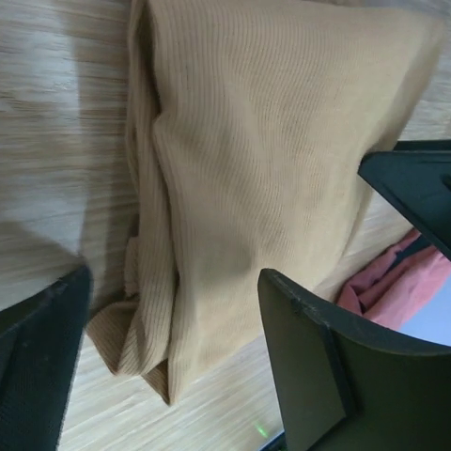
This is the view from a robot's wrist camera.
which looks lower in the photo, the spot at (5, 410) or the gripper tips In the photo, the spot at (5, 410) appears lower than the gripper tips.
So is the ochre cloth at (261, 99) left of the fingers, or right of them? It's right for the ochre cloth at (261, 99).
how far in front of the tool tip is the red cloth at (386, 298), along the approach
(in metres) Something like 0.092 m.
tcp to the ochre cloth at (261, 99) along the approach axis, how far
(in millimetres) Close to 27 mm.
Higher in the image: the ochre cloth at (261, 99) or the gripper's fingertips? The ochre cloth at (261, 99) is higher in the image.
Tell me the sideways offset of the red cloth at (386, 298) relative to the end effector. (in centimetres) 20.2 cm to the right, roughly.
